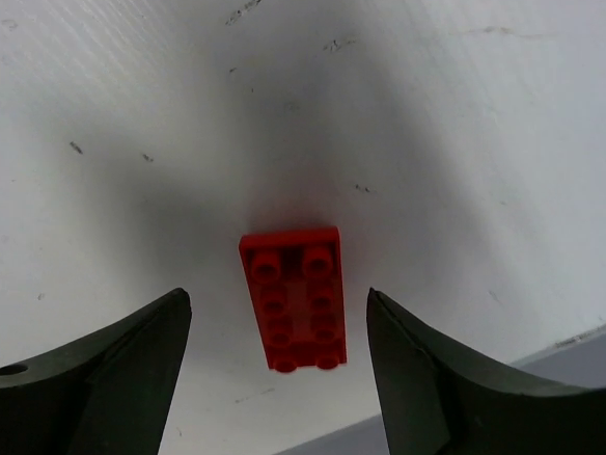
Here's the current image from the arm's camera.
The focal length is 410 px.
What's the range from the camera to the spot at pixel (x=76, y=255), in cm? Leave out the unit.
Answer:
15.3
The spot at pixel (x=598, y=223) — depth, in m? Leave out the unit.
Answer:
0.148
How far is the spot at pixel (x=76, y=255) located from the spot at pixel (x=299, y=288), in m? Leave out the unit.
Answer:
0.088
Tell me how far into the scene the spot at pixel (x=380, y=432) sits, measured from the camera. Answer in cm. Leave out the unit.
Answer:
24.0
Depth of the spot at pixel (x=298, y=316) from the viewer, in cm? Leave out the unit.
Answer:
14.6
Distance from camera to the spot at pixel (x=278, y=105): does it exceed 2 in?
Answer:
Yes
